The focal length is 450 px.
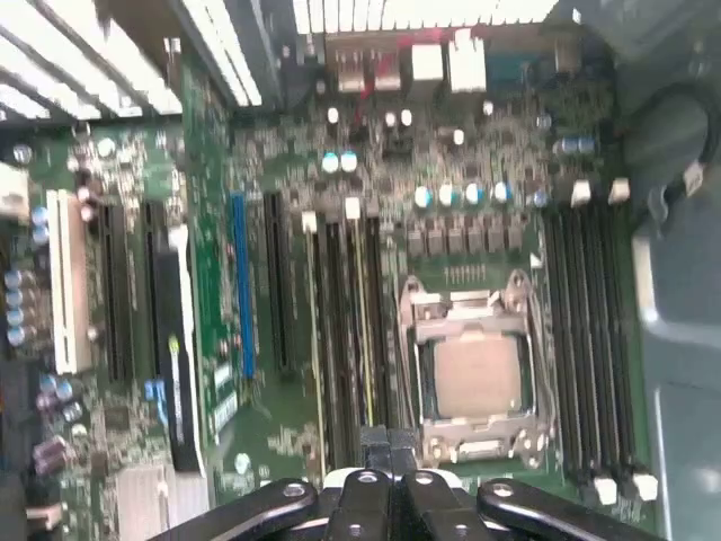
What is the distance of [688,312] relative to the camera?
0.21 m

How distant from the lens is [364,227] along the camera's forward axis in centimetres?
22.2

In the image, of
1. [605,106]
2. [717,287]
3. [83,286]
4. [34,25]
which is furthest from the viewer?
[605,106]

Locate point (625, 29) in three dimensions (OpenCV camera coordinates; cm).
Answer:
(10.9, -10.1, 18.0)

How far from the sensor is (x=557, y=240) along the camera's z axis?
23.2 cm

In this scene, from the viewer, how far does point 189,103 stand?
6.45 inches

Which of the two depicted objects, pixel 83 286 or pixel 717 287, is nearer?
pixel 717 287

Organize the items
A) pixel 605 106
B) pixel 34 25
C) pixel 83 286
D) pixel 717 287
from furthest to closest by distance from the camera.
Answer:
pixel 605 106
pixel 83 286
pixel 717 287
pixel 34 25

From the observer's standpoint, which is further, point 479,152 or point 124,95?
point 479,152

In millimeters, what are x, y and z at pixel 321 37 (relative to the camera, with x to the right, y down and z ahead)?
(-17, -108, 200)

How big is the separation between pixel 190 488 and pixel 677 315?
0.25 meters

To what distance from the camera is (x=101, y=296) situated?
0.22 m

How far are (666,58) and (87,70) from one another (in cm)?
24.6

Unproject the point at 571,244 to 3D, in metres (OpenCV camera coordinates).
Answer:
(0.112, -0.017, 0.233)

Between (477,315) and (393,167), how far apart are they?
8.8cm

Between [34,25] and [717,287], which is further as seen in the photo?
[717,287]

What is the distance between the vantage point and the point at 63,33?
6.07 inches

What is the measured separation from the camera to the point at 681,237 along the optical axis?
0.21 meters

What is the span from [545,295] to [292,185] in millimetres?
145

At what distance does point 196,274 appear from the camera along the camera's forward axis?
158mm

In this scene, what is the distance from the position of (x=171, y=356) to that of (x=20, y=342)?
113 millimetres

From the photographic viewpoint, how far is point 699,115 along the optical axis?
0.626 feet

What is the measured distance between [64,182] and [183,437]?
0.15m
